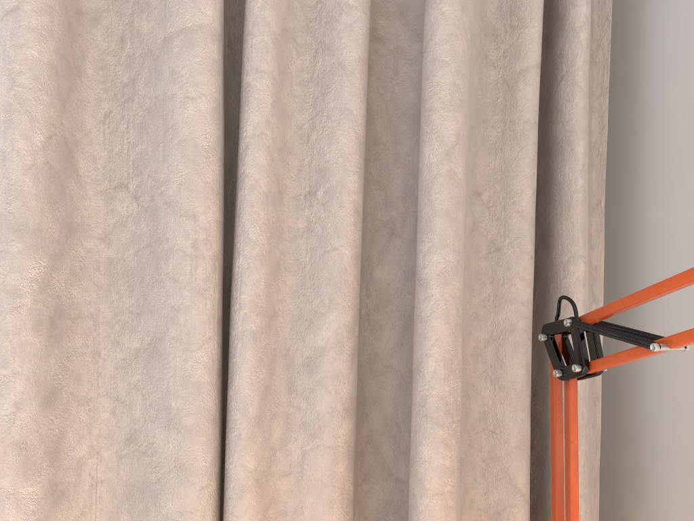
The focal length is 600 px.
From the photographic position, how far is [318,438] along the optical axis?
608 millimetres

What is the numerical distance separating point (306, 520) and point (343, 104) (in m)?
0.42

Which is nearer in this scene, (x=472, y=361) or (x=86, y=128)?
(x=86, y=128)

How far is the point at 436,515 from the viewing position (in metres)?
0.58

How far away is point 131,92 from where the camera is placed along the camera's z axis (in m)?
0.58

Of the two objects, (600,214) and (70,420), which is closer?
(70,420)

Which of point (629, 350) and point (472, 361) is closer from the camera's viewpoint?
point (629, 350)

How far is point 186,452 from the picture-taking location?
0.57 m

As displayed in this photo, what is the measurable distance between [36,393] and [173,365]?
0.38 feet

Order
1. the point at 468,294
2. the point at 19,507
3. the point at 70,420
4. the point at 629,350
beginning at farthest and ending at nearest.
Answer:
the point at 468,294
the point at 70,420
the point at 19,507
the point at 629,350

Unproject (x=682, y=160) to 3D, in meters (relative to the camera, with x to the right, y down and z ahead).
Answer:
(0.36, -0.10, 0.64)

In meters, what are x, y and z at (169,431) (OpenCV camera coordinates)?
(-0.17, 0.16, 0.57)

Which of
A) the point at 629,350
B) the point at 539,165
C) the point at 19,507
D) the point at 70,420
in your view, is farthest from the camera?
the point at 539,165

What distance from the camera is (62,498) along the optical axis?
0.55 m

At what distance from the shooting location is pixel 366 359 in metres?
0.68

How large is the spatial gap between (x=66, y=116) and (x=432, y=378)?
0.42 metres

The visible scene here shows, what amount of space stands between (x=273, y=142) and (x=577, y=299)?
0.36m

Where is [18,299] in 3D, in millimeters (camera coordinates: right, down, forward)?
(-279, 35, 510)

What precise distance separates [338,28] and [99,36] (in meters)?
0.23

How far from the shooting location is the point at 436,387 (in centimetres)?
58

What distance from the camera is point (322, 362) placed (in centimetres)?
61

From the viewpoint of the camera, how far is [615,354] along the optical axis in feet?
1.48

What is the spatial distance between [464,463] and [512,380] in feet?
0.34
